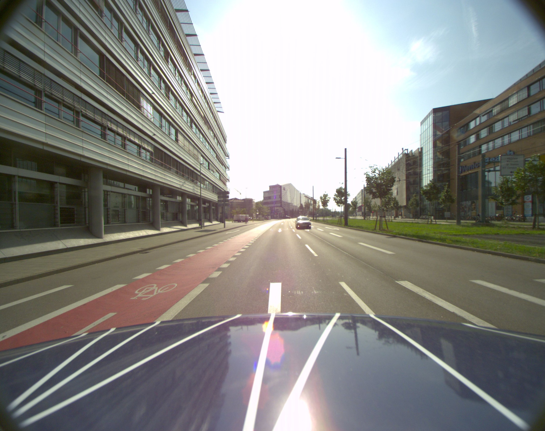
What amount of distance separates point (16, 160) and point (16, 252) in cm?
372

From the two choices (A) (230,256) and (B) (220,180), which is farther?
(B) (220,180)

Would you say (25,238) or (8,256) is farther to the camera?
(25,238)

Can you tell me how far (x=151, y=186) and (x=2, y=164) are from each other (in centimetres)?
898

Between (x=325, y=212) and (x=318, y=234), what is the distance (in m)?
24.4

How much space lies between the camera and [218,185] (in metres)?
38.1

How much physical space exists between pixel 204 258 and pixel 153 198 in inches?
446

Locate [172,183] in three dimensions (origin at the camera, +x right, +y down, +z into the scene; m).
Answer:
(-9.57, -3.22, 18.20)

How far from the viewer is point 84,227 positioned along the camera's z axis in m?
10.6

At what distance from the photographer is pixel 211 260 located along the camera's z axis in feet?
25.6

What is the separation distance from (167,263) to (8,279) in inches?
155

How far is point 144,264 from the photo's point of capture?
748 cm

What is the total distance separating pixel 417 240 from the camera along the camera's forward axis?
33.5ft

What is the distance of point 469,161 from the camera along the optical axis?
42634mm

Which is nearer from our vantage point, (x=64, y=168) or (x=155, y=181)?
(x=64, y=168)

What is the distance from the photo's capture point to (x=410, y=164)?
6564 cm

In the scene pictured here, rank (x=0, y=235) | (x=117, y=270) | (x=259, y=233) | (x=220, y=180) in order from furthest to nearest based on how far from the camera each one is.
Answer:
(x=220, y=180)
(x=259, y=233)
(x=0, y=235)
(x=117, y=270)

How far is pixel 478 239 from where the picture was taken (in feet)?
40.0

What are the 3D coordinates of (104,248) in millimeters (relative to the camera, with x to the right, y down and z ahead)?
(-9432, 1689, 10701)

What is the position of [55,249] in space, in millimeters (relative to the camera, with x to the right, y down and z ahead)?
(-9495, 1372, 8326)

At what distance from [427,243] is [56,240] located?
17248 millimetres

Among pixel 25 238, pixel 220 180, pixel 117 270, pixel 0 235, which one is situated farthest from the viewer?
pixel 220 180

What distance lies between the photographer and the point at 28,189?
834 cm
